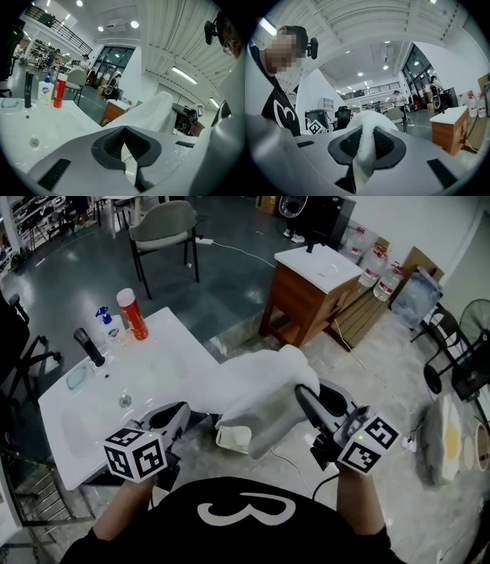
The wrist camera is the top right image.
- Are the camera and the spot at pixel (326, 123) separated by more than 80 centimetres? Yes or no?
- yes
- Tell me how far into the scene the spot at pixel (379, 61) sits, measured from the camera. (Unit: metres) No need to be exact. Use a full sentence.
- The estimated depth of the spot at pixel (379, 61) from the camera is 5.48 metres.
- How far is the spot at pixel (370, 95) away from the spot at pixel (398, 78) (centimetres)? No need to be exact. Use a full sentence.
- The distance separating the spot at pixel (370, 95) and the spot at pixel (398, 78) is roughly 414 centimetres.
